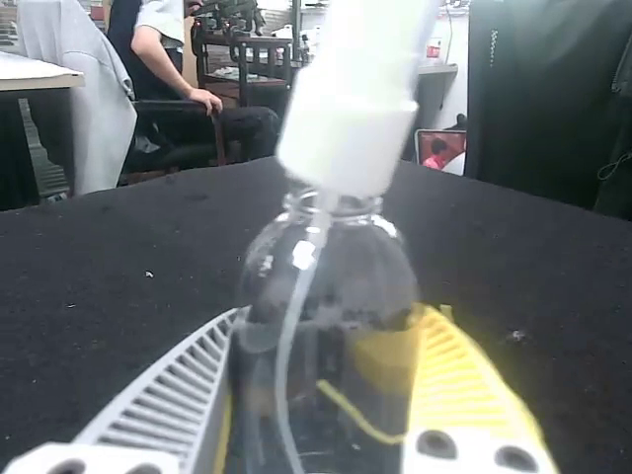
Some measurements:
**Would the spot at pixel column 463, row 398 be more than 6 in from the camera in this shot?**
nope

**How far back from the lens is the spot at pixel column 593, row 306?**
~10.5 in

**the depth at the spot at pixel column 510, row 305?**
~10.4 in

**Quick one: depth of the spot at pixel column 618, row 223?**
~15.0 in

